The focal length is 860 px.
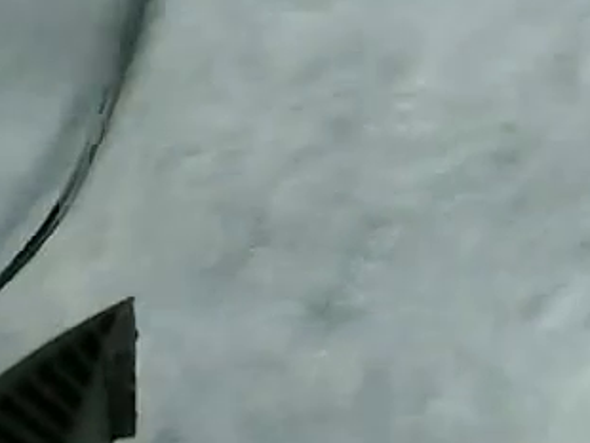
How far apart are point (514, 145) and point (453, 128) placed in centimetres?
1.4

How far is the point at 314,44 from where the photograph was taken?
0.645 feet

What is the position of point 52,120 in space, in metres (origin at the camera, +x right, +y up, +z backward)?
(-0.058, 0.024, -0.201)

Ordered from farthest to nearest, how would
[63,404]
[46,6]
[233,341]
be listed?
[233,341]
[46,6]
[63,404]

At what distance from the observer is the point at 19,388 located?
0.105m

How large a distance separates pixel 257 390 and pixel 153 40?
9.4cm

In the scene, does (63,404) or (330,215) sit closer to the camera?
(63,404)

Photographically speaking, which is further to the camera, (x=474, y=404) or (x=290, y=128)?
(x=474, y=404)

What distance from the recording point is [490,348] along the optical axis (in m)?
0.222

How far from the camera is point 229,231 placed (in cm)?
21.1

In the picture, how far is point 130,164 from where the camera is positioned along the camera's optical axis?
8.09 inches

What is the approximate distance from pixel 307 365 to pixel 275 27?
0.284ft

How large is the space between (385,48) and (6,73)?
0.088m

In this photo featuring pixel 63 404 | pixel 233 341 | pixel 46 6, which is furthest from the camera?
pixel 233 341

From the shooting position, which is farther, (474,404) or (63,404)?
(474,404)

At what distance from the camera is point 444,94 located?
0.660 feet

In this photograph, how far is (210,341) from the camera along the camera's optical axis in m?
0.221

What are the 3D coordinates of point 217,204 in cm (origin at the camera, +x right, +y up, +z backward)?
(-1.9, 0.4, -20.9)

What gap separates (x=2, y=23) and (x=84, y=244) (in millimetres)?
57

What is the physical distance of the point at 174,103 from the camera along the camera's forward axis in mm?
201

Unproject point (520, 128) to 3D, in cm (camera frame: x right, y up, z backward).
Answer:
(5.1, 2.1, -20.4)

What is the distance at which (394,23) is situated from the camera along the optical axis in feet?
0.642

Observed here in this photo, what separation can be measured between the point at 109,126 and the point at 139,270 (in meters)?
0.038
